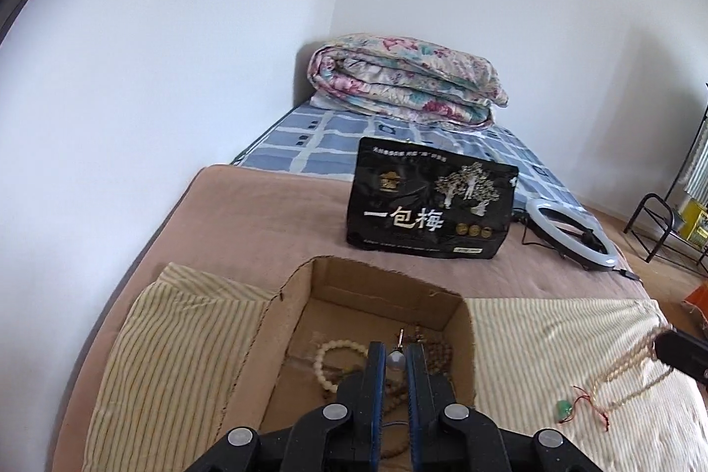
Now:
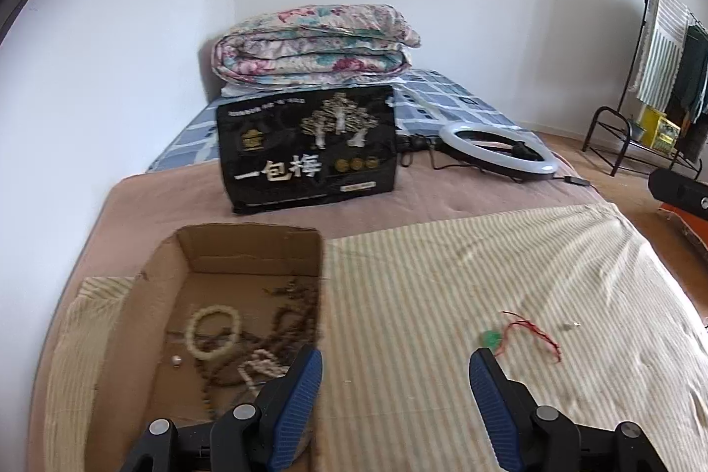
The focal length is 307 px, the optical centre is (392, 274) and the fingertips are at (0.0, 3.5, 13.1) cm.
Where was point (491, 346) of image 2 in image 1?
[565, 413]
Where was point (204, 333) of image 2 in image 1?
[331, 365]
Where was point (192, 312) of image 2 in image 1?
[318, 341]
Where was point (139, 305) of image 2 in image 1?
[270, 325]
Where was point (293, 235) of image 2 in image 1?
[438, 294]
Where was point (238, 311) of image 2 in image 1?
[368, 350]
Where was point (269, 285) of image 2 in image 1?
[400, 331]
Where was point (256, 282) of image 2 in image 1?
[378, 323]
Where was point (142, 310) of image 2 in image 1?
[272, 330]
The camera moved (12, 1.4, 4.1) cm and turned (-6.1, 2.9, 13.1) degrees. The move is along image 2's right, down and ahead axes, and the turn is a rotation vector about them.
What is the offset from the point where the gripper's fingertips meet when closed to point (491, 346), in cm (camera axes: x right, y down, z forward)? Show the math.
Match in image 1: (565, 413)
Lens distortion: too large to triangulate
Depth by eye ≈ 26.9 cm
Right of the camera ≈ 9.1 cm
Down from the camera ≈ 6.7 cm
Offset = (right, down, depth) - fingertips = (9.1, 6.7, 26.9) - (0.0, 3.5, 13.1) = (9.1, 3.2, 13.8) cm
If I closed now, would that point be between the fingertips? no
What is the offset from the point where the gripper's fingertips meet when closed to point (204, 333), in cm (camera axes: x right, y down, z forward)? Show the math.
Match in image 1: (331, 365)
Lens distortion: too large to triangulate
Depth by eye ≈ 24.1 cm
Right of the camera ≈ -17.5 cm
Down from the camera ≈ 5.4 cm
Offset = (right, down, depth) - fingertips = (-17.5, 5.4, 24.1) - (0.0, 3.5, 13.1) = (-17.5, 1.9, 11.0) cm
If I closed now, would that point be between the fingertips? no
